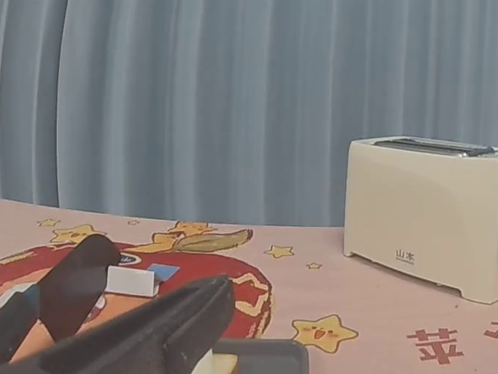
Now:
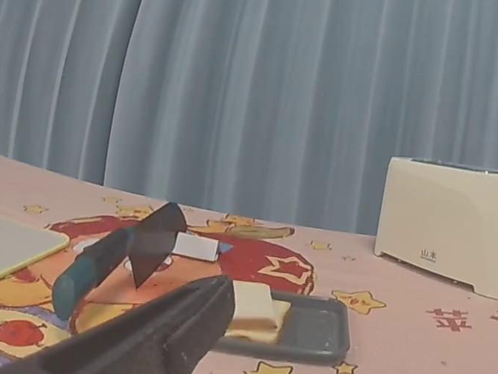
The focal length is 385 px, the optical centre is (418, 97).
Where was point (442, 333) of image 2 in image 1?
[428, 369]
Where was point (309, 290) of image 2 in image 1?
[265, 326]
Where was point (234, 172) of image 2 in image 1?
[192, 164]
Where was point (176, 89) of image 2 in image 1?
[119, 82]
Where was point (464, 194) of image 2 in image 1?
[440, 184]
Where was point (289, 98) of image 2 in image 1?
[242, 77]
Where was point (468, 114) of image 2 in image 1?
[438, 74]
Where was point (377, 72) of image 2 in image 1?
[334, 38]
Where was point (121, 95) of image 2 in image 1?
[62, 96]
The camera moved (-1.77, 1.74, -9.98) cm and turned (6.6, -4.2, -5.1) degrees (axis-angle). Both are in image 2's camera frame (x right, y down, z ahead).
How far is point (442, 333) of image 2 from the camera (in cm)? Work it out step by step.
Same point in image 1: (428, 369)
Lens distortion: too large to triangulate
Depth ≈ 34.4 cm
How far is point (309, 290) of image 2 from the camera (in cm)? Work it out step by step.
Same point in image 1: (265, 326)
Lens distortion: too large to triangulate
Depth ≈ 39.5 cm
